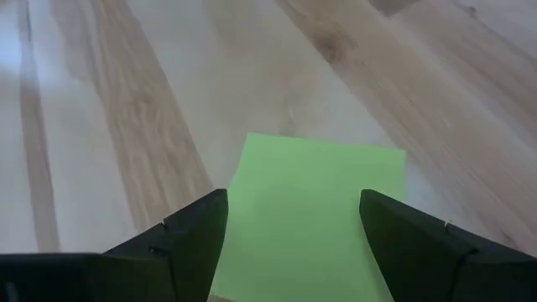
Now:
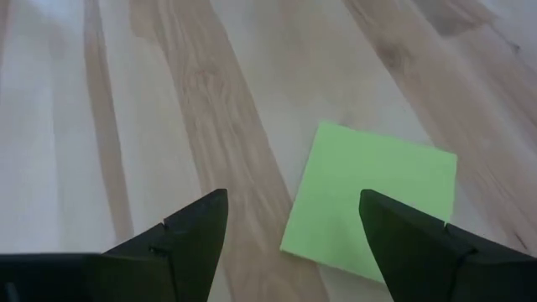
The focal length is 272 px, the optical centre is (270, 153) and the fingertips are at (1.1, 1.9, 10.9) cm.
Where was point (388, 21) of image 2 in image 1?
[324, 8]
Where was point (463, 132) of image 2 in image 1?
[422, 117]
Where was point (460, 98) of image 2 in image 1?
[414, 78]
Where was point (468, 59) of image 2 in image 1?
[418, 34]
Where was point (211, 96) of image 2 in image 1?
[143, 126]
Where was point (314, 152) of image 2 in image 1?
[241, 166]
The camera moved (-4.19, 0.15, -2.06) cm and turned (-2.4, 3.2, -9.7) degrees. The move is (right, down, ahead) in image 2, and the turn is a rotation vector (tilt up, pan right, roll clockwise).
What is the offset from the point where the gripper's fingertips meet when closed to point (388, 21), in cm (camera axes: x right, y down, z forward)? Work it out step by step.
Same point in image 1: (324, 8)
Lens distortion: small
Corrected for the turn = (324, 8) rotated by (2.4, -3.2, 9.7) degrees = (334, 5)
Parallax in x = 334 − 388 = -54 px
Pixels from centre = 334 − 270 = 64 px
Depth = (focal length × move right − pixels from centre × move ahead) / parallax = (272 × (-4.19) − 64 × (-2.06)) / (-54) = (-1139.68 − (-131.84)) / (-54) = -1007.84 / (-54) = 18.7 cm
Right of the camera ≈ 8.2 cm
Down from the camera ≈ -9.2 cm
From the fingertips = (right, down, depth) − fingertips = (8.2, -9.2, 18.7) − (1.1, 1.9, 10.9) = (7.1, -11.1, 7.8) cm
Between the fingers? no
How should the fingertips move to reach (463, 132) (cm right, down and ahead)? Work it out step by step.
Same point in image 1: (422, 117)
Lens distortion: small
Corrected for the turn = (422, 117) rotated by (2.4, -3.2, 9.7) degrees = (408, 131)
Parallax in x = 408 − 463 = -55 px
Pixels from centre = 408 − 270 = 138 px
Depth = (focal length × move right − pixels from centre × move ahead) / parallax = (272 × (-4.19) − 138 × (-2.06)) / (-55) = (-1139.68 − (-284.28)) / (-55) = -855.4 / (-55) = 15.6 cm
Right of the camera = (x − centre x) × depth / focal length = (463 − 270) × 15.6 / 272 = 11.1 cm
Down from the camera = (y − centre y) × depth / focal length = (132 − 153) × 15.6 / 272 = -1.2 cm
From the fingertips = (right, down, depth) − fingertips = (11.1, -1.2, 15.6) − (1.1, 1.9, 10.9) = (10.0, -3.1, 4.7) cm
Between the fingers? no
